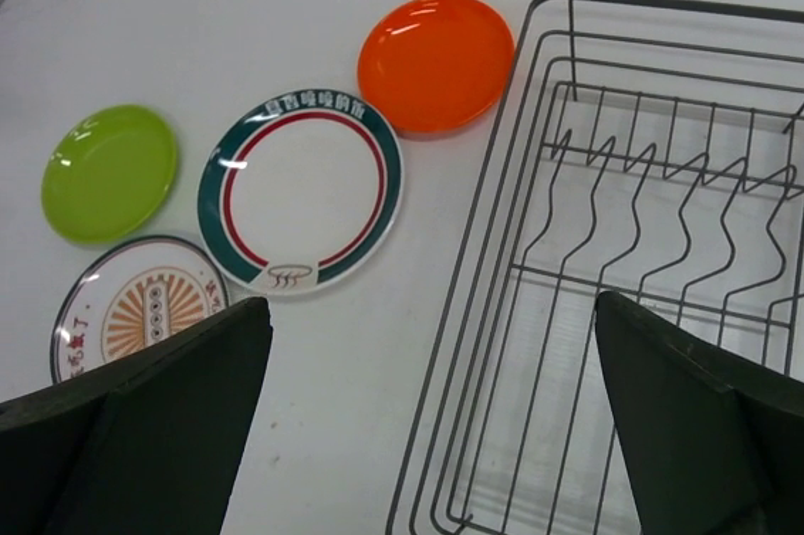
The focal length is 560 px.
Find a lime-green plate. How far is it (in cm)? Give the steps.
Position in the image: (110, 172)
Edge pixels: (54, 229), (163, 120)
Apparent size = √((163 − 54)² + (229 − 120)²) = 154 px
Real size ≈ 15.1 cm
Depth = focal length × real size ÷ apparent size = 560 × 15.1 ÷ 154 = 54.9 cm
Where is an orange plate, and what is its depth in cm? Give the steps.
Position in the image: (435, 65)
Edge pixels: (387, 117), (487, 7)
Apparent size = √((487 − 387)² + (117 − 7)²) = 149 px
Real size ≈ 14.3 cm
Depth = focal length × real size ÷ apparent size = 560 × 14.3 ÷ 149 = 53.7 cm
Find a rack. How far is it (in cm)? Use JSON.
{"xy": [693, 158], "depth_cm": 46.8}
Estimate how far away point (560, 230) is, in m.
0.47
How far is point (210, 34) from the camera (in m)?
0.61
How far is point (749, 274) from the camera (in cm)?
43.0
